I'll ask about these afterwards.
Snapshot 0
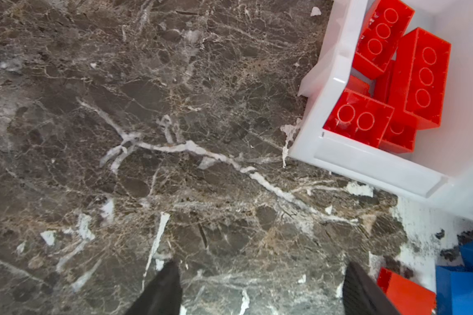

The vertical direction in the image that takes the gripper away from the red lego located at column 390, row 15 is down.
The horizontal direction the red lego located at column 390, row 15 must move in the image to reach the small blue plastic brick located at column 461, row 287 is right.
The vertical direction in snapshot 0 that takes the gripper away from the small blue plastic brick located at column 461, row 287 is up.
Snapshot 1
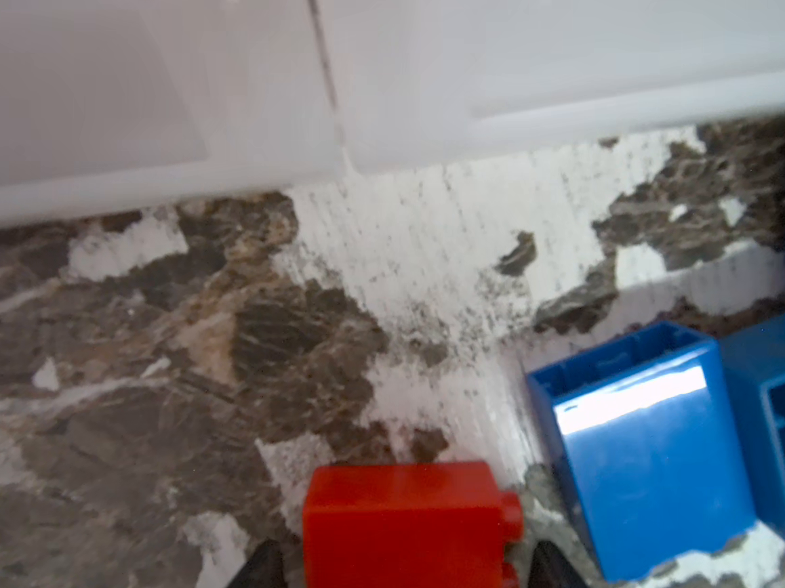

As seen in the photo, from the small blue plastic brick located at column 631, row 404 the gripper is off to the left.
